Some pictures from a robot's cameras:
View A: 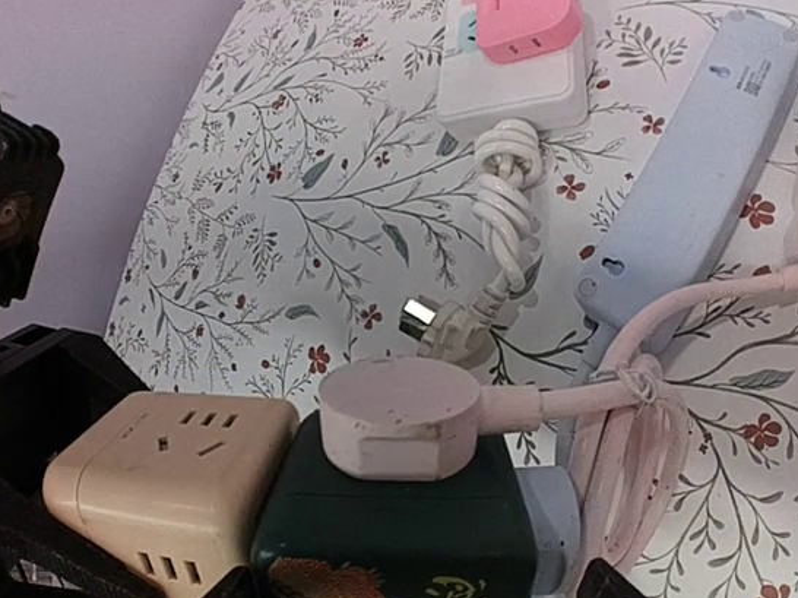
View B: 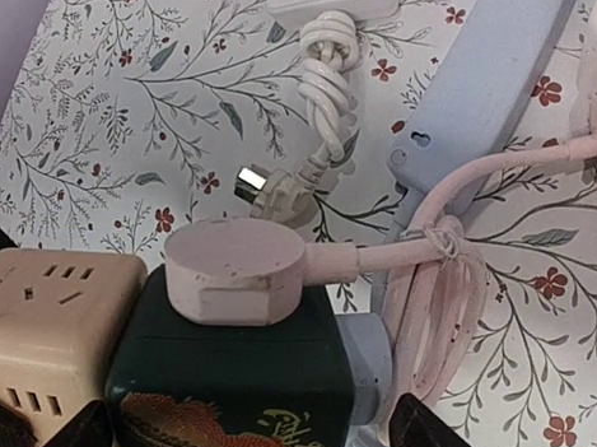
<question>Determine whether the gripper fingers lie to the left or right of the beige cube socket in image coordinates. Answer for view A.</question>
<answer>right</answer>
